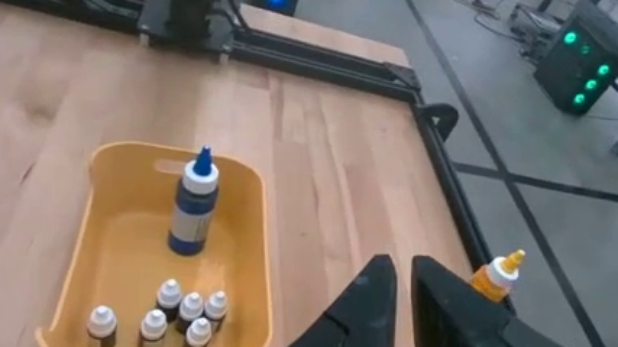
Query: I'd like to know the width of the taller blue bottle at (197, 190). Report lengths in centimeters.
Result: I'd estimate 3.3cm.
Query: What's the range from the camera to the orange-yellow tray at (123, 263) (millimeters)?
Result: It's about 407mm away.
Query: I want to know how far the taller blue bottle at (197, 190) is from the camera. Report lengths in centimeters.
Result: It's about 38.5cm away.
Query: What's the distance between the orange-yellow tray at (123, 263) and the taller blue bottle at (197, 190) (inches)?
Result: 3.9in
